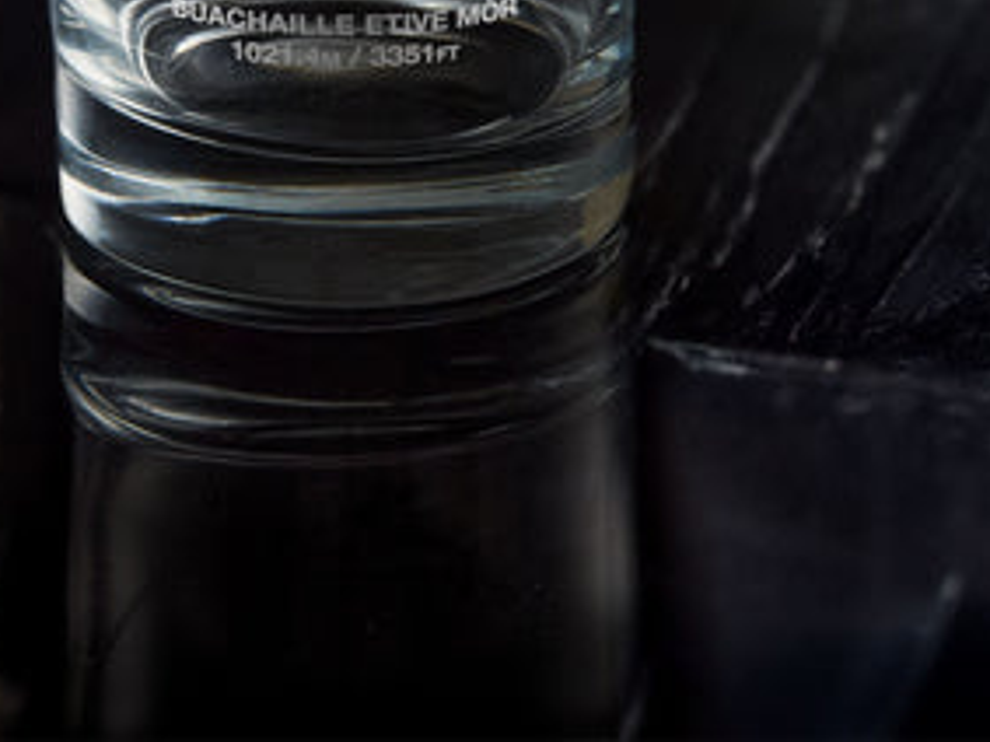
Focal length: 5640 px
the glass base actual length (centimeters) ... 7.5
